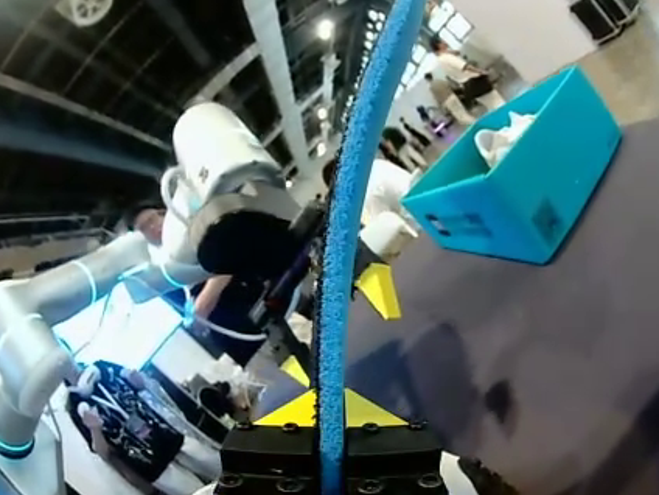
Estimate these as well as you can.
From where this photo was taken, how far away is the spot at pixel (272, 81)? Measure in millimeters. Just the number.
6770

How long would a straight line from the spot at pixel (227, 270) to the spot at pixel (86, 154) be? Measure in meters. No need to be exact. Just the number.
6.00

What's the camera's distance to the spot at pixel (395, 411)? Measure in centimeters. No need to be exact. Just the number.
38

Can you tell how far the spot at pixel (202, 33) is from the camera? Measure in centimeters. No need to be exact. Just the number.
459

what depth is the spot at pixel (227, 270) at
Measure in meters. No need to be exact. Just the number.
0.27

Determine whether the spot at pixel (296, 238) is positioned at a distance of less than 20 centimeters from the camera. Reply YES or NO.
NO

